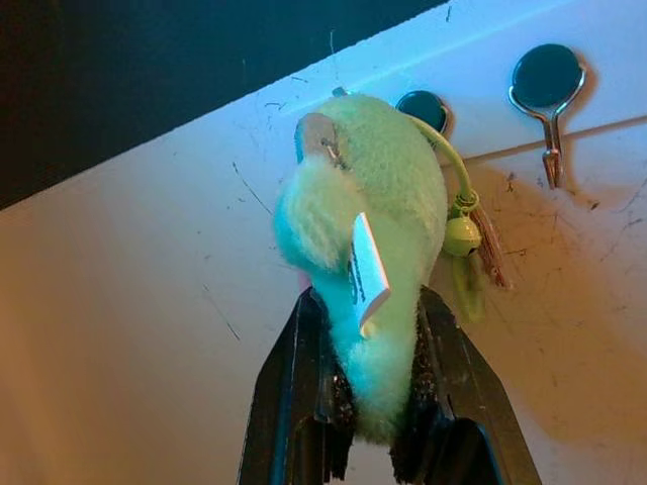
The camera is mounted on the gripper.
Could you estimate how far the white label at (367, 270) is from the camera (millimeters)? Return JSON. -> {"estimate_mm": 71}
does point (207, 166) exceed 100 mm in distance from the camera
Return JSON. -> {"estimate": true}
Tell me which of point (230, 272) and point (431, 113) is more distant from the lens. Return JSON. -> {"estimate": "point (230, 272)"}
